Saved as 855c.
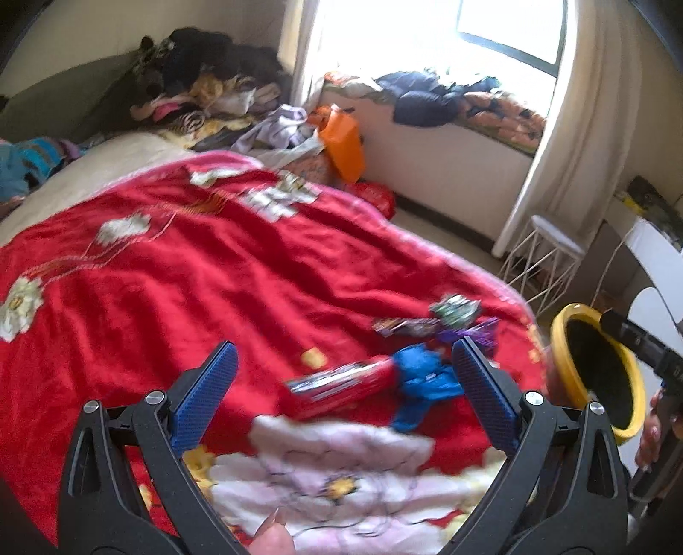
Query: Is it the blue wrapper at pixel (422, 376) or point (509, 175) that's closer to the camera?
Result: the blue wrapper at pixel (422, 376)
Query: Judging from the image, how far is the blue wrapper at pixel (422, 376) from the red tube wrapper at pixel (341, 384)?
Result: 6.6 cm
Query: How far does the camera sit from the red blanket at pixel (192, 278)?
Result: 24.5 cm
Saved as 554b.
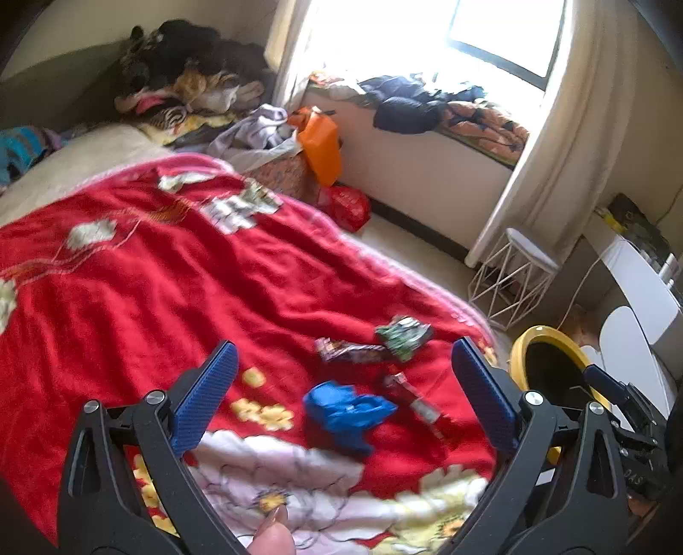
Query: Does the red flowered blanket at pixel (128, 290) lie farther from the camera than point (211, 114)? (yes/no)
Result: no
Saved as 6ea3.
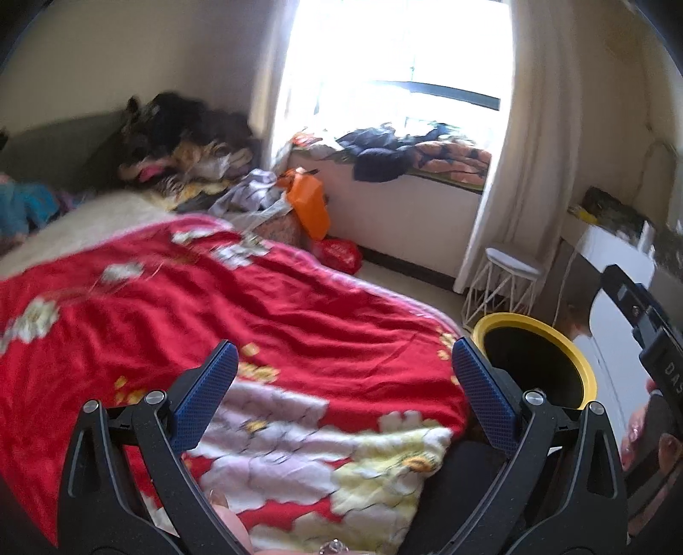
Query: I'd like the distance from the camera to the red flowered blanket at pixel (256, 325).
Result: 34.8 cm
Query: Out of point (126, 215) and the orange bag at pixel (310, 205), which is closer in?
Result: point (126, 215)
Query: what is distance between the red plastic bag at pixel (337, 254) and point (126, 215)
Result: 118.1 cm
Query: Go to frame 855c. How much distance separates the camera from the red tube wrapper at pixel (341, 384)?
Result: 17.3 cm
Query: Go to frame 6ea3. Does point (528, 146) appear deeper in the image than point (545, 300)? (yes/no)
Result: no
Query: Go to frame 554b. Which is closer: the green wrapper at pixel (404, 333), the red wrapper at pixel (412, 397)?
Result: the red wrapper
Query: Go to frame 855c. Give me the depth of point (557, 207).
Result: 98.5 cm
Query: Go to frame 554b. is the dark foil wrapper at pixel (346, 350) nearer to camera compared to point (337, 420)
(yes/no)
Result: no
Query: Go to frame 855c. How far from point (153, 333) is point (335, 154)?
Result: 134.3 cm
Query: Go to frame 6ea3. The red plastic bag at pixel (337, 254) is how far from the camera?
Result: 159.9 cm
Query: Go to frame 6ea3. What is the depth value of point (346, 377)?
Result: 29.5 cm
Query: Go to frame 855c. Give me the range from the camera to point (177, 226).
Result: 32.3 cm
